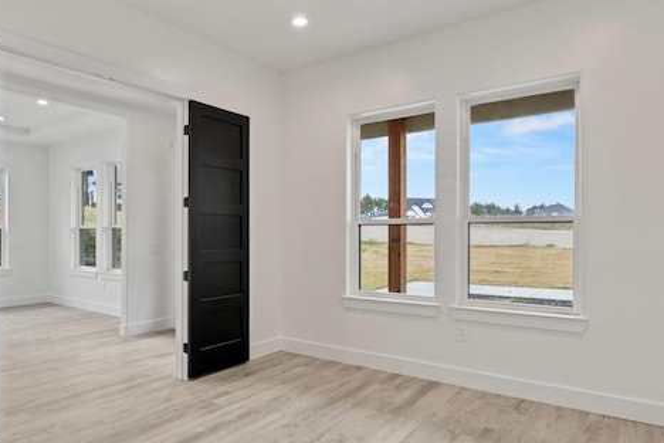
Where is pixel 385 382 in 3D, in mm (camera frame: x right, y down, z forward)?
(438, 1363, 3919)

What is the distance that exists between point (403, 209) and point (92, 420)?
306 centimetres

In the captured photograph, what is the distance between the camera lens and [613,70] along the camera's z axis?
346cm

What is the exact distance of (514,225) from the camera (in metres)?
3.89

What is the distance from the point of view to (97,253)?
7149 millimetres

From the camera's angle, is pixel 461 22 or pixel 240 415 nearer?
pixel 240 415

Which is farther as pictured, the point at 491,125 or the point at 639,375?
the point at 491,125

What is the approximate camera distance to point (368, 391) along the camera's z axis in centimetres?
369

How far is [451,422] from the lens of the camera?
3127mm

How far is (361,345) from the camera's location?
4.43 metres

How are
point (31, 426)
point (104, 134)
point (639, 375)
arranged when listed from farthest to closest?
1. point (104, 134)
2. point (639, 375)
3. point (31, 426)

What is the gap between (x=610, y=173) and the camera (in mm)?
3431

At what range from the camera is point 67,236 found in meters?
7.79

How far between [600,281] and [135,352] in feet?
14.0

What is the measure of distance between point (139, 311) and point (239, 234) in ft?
7.57

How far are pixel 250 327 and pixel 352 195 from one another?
1.65m

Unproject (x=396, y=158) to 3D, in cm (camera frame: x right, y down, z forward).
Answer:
(59, -58, 450)

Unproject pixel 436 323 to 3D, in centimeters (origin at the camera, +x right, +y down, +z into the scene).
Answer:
(88, 88, 405)

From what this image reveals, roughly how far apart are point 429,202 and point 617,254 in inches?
56.9

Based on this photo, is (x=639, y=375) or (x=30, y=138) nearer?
(x=639, y=375)

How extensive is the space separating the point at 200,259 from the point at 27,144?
6008mm

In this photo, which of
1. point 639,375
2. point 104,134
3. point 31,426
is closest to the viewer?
point 31,426

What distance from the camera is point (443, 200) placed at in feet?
13.3
